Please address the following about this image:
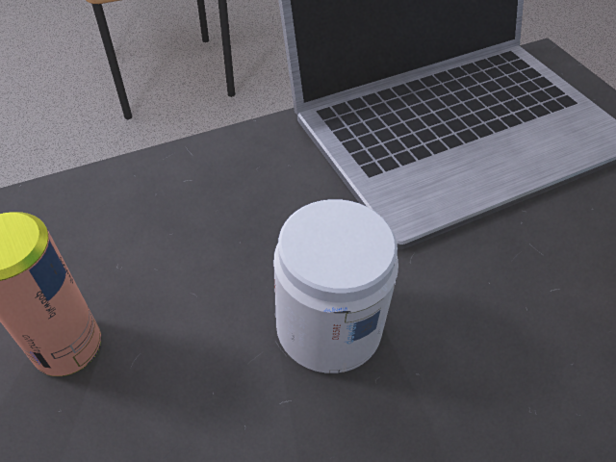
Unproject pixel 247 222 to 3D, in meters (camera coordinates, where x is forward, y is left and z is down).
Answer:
(0.520, 0.056, -0.008)

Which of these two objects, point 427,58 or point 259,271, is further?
point 427,58

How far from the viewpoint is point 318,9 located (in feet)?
1.84

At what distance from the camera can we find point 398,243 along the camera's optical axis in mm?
496

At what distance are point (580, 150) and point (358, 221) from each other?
321 mm

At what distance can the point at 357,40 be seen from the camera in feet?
1.95

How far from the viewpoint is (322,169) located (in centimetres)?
56.7

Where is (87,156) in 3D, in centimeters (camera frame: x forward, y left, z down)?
(184.8, 73.5, -24.8)

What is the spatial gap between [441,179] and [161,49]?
77.61 inches

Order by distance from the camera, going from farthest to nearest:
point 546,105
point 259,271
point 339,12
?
point 546,105
point 339,12
point 259,271

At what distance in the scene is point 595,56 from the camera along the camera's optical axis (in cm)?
227.4

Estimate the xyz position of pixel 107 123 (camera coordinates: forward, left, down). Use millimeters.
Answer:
(1954, 705, -377)

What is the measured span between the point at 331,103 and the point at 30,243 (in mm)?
373

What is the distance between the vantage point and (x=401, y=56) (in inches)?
24.71

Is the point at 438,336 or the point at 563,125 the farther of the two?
the point at 563,125

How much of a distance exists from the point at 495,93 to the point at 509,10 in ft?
0.37

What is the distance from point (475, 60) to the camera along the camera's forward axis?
673mm

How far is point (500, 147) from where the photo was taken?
0.57 metres

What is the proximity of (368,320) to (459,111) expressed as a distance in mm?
326

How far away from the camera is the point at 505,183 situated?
0.54 m

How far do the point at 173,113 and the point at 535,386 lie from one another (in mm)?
1785

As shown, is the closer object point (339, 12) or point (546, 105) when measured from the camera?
point (339, 12)

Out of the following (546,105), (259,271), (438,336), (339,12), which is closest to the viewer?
(438,336)
